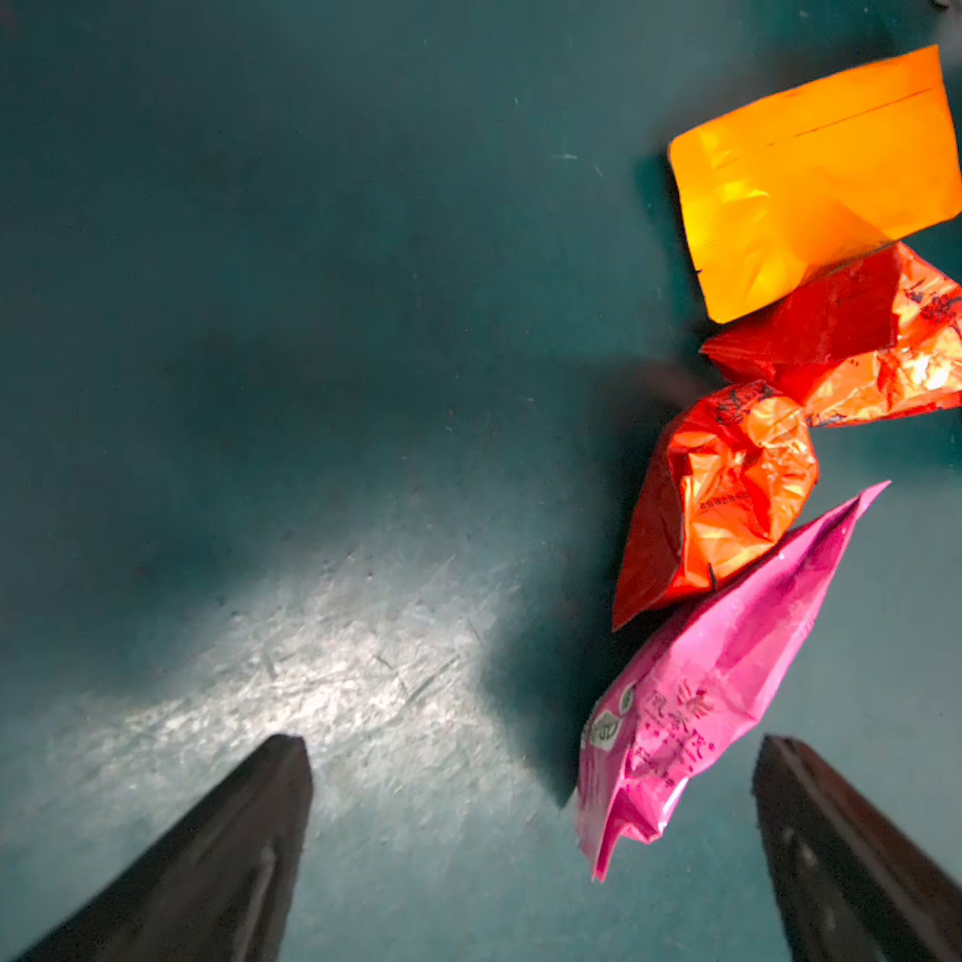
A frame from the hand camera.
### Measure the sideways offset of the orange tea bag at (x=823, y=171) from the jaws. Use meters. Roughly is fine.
0.09m to the right.

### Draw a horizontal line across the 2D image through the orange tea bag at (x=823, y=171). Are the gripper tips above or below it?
Below.

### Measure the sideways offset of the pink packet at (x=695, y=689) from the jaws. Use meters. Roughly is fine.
0.04m to the right.

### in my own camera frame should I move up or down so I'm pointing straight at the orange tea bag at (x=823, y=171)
Up.

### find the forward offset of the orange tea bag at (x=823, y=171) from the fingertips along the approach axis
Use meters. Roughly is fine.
0.13m.

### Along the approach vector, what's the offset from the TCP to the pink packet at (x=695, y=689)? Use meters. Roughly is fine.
0.05m.

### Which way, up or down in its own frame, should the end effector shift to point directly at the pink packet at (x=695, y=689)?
Down.

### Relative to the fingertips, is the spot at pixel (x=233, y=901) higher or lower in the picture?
Lower.

